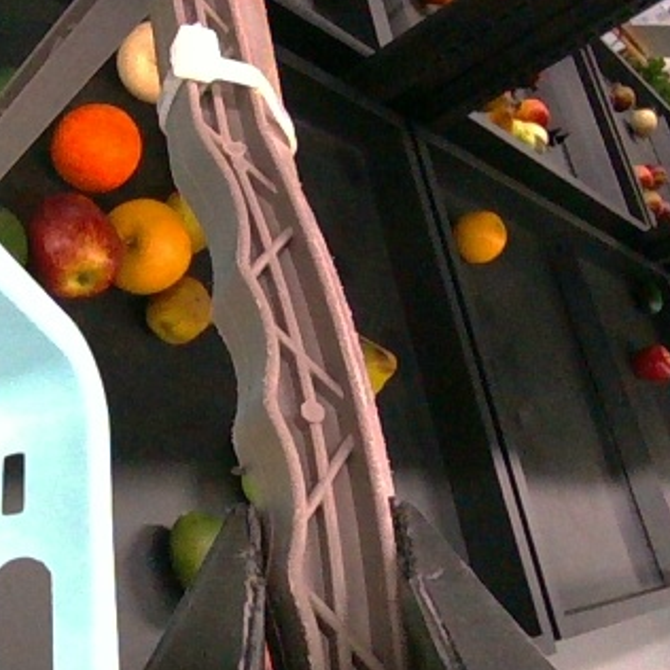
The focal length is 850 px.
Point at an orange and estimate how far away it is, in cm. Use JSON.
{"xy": [94, 143], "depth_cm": 71.5}
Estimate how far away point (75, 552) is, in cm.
26.3
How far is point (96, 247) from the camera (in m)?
0.665
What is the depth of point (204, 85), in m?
0.127
